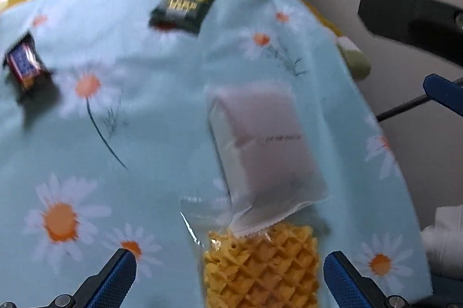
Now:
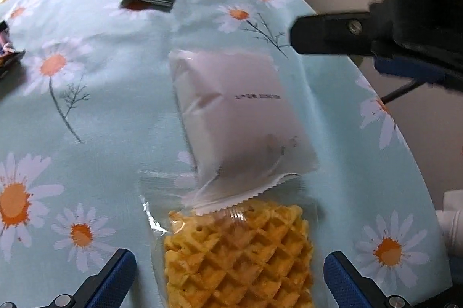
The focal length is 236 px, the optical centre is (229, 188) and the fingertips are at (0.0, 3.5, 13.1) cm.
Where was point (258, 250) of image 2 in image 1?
[278, 262]
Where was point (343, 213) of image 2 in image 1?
[345, 228]
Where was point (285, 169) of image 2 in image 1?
[302, 199]
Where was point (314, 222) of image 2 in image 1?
[321, 238]
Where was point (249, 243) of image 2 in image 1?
[272, 257]
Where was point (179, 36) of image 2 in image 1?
[208, 63]
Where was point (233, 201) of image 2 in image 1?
[262, 226]
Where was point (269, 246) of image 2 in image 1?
[287, 259]
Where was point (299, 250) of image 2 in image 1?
[309, 262]
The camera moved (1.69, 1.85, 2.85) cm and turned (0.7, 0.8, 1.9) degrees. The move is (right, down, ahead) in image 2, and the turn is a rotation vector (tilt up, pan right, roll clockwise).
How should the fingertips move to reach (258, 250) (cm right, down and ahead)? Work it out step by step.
Same point in image 1: (278, 262)
Lens distortion: too large to triangulate
Depth ≈ 11.1 cm
Right of the camera = (x − centre x) × depth / focal length = (258 − 229) × 11.1 / 236 = 1.4 cm
Down from the camera = (y − centre y) × depth / focal length = (250 − 188) × 11.1 / 236 = 2.9 cm
Offset = (right, down, depth) − fingertips = (1.4, 2.9, 11.1) − (0.0, 3.5, 13.1) = (1.4, -0.6, -2.0) cm
If I closed now, would that point be between the fingertips? yes
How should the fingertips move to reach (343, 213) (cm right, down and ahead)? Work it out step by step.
Same point in image 1: (345, 228)
Lens distortion: too large to triangulate
Depth ≈ 15.4 cm
Right of the camera ≈ 8.2 cm
Down from the camera ≈ 1.8 cm
Offset = (right, down, depth) − fingertips = (8.2, 1.8, 15.4) − (0.0, 3.5, 13.1) = (8.2, -1.7, 2.3) cm
If I closed now, would that point be between the fingertips? no
